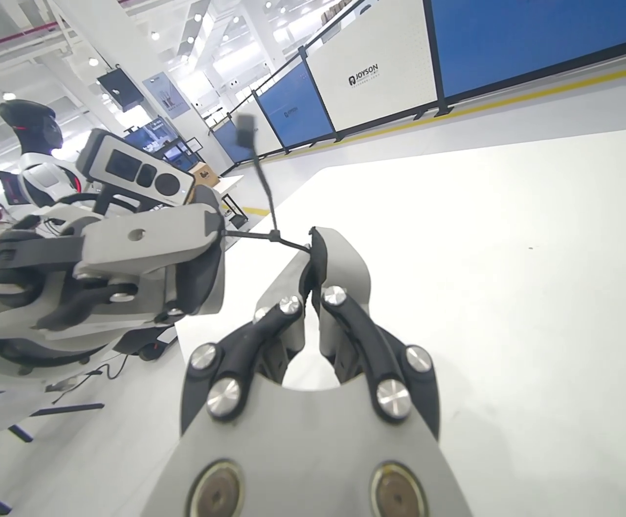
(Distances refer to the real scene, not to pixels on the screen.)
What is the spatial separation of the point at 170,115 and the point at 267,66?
232.5cm

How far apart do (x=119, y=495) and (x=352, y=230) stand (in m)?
1.604

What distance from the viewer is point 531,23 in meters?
1.581

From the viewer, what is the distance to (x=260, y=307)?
0.279 feet

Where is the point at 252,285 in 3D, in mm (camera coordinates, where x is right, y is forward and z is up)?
(-142, 413, -82)

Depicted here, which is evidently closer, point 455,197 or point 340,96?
point 455,197

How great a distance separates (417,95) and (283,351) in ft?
9.562

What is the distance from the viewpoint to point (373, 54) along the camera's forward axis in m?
2.258

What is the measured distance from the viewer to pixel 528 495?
12.8 centimetres

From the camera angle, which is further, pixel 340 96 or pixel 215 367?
pixel 340 96

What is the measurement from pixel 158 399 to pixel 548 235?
5.883 ft

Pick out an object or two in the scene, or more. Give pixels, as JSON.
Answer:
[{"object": "thin black zip tie", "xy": [266, 193]}]

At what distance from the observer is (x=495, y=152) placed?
0.360 metres

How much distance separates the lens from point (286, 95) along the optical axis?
324.7 centimetres

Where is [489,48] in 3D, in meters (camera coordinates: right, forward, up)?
(1.334, 1.792, 1.597)

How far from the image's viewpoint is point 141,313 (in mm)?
112

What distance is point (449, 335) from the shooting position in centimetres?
20.6

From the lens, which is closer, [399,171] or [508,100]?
[399,171]
